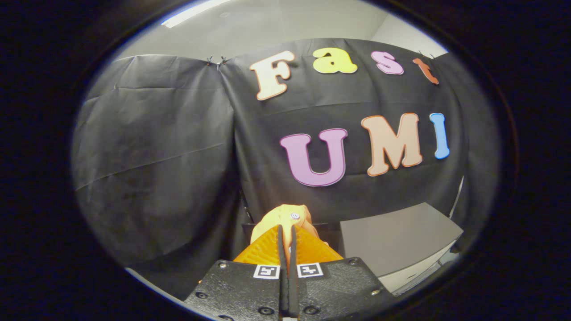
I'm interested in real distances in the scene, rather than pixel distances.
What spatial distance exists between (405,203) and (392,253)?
46.8cm

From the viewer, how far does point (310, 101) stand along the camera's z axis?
575mm

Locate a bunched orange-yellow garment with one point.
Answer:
(285, 217)

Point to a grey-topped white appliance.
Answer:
[399, 236]

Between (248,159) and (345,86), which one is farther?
(248,159)

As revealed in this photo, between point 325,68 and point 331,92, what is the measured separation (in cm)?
15.8

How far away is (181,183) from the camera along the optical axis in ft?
1.399

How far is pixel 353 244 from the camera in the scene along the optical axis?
0.319 metres

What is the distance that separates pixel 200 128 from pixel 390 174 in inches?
34.28

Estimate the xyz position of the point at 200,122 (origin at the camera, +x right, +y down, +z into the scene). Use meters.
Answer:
(-0.389, -0.220, 0.526)

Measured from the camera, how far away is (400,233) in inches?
11.24

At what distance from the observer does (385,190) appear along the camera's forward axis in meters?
0.568

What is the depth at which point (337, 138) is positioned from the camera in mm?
571

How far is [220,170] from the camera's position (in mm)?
588

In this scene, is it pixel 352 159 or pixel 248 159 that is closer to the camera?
pixel 352 159

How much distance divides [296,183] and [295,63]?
27.06 inches

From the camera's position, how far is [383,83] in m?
0.471

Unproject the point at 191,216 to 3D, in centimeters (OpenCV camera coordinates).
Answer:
(-37.2, 21.6, 43.2)
